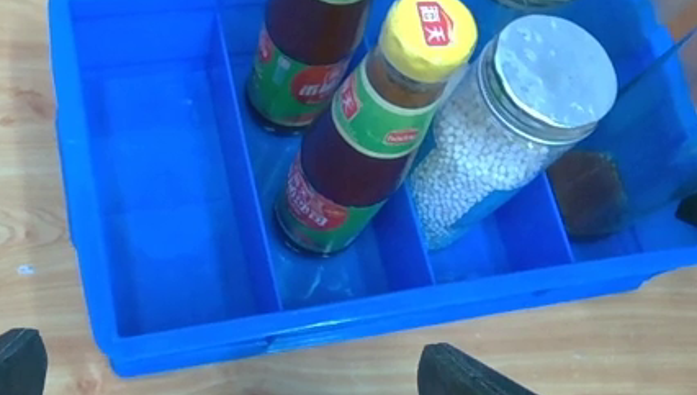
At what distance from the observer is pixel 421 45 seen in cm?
26.0

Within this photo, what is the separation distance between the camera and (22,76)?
0.42 metres

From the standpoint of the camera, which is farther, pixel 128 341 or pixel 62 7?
pixel 62 7

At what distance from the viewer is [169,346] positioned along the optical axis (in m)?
0.30

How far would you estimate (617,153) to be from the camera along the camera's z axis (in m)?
0.41

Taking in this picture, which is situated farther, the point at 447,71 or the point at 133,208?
the point at 133,208

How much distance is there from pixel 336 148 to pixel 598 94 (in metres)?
0.11

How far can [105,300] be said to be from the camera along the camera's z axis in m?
0.30

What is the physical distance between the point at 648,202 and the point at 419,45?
22.2cm

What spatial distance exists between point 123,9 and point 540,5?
20.7 centimetres

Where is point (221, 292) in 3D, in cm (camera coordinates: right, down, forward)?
(-7.4, 5.5, 40.1)

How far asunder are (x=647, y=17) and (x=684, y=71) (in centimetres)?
4.4

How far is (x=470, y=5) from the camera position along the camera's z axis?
1.146ft

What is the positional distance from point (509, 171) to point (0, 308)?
27.5 centimetres

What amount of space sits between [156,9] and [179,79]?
6.8 cm

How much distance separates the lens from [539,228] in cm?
42.0

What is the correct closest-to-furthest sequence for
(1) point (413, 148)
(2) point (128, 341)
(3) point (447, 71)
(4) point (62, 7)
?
(3) point (447, 71) → (2) point (128, 341) → (1) point (413, 148) → (4) point (62, 7)

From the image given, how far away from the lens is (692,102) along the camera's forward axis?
0.36m

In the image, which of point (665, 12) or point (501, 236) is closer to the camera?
point (665, 12)

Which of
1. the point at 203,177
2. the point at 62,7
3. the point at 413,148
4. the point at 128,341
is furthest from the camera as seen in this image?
the point at 203,177

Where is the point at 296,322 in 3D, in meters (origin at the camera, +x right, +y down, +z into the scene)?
(-0.024, 0.057, 0.319)

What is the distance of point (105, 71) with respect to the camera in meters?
0.42

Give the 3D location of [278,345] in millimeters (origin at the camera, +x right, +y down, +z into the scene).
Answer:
(-37, 77, 362)
